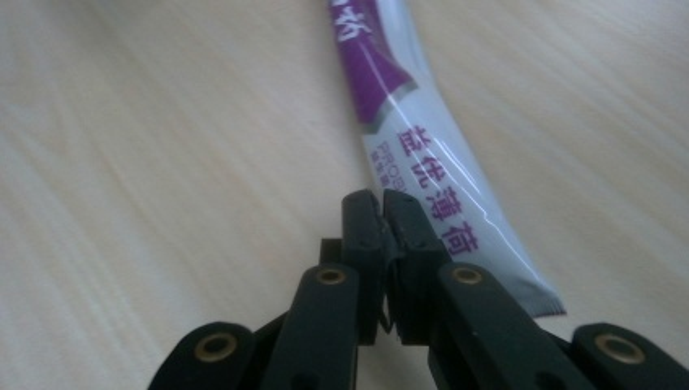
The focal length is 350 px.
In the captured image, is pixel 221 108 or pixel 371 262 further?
pixel 221 108

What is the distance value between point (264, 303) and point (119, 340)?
50 millimetres

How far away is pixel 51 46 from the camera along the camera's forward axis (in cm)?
16.3

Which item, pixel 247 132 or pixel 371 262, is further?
pixel 247 132

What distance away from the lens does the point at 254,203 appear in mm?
133

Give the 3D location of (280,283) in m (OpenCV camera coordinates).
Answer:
(-0.022, 0.031, 0.123)

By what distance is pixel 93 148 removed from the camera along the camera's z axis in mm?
144

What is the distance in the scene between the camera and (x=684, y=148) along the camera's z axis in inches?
5.22

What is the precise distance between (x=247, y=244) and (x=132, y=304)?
4.4cm

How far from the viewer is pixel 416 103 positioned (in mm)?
115

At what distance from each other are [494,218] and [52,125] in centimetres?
17.6

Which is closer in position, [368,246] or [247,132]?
[368,246]

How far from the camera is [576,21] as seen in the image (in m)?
0.155

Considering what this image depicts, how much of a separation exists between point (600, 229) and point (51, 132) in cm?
21.8

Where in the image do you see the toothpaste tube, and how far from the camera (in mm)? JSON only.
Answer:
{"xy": [421, 153], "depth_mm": 104}

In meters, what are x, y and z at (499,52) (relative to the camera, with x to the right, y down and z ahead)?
(0.067, -0.061, 0.151)

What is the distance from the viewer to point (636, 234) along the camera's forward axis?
0.403 feet

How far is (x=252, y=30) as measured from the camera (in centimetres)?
16.0
